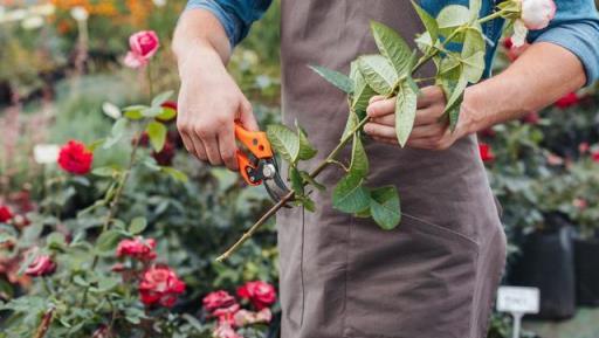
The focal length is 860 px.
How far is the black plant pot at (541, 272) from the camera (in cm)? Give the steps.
Edges: (541, 231), (541, 319)
True size: about 32.1 cm
Size in the image = 319 - 231 = 88 px
Distance = focal length * true size / size in the image = 860 * 32.1 / 88 = 313.7 cm
